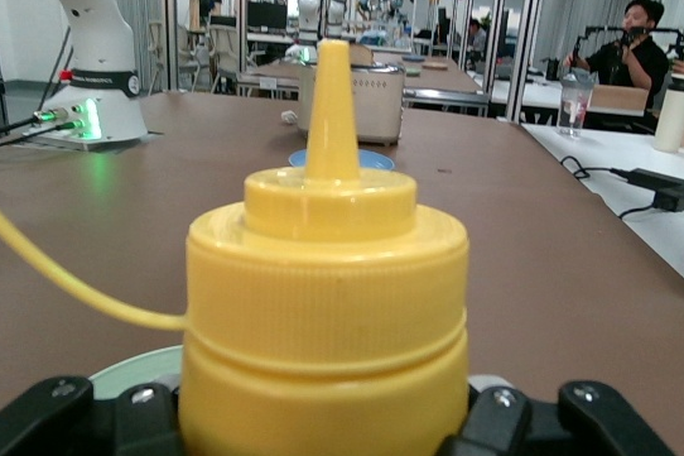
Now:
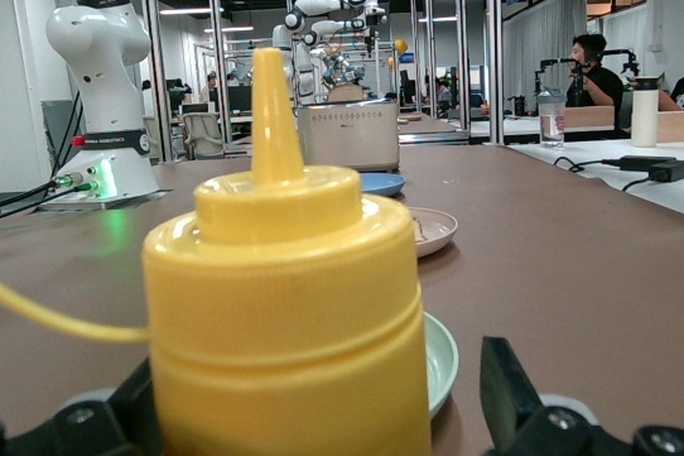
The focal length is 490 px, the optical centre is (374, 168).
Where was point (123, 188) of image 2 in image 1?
[107, 131]
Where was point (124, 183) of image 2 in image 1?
[109, 126]
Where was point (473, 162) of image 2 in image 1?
[479, 144]
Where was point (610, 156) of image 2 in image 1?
[622, 162]
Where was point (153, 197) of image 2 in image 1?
[140, 142]
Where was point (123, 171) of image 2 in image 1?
[108, 113]
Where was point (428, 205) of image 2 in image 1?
hidden
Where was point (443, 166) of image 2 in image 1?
[445, 145]
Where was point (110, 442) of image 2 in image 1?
on the gripper
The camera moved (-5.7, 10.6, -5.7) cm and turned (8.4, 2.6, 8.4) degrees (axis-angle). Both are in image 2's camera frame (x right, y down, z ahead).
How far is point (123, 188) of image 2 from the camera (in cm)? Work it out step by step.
Match in image 1: (107, 131)
Lens distortion: small
Without the rotation = (107, 131) rotated by (-8.4, -2.6, -8.4) degrees = (79, 245)
Shift in y = 245 - 188 = 57 px
Pixels from centre = 245 - 168 = 77 px
Depth = (focal length * move down - pixels from centre * move ahead) / shift = (490 * 10.6 - 77 * (-5.7)) / 57 = (5194 - (-438.9)) / 57 = 5632.9 / 57 = 98.8 cm
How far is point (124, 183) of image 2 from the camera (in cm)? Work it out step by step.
Match in image 1: (109, 126)
Lens distortion: small
Without the rotation = (109, 126) rotated by (-8.4, -2.6, -8.4) degrees = (80, 240)
Shift in y = 240 - 183 = 57 px
Pixels from centre = 240 - 168 = 72 px
Depth = (focal length * move down - pixels from centre * move ahead) / shift = (490 * 10.6 - 72 * (-5.7)) / 57 = (5194 - (-410.4)) / 57 = 5604.4 / 57 = 98.3 cm
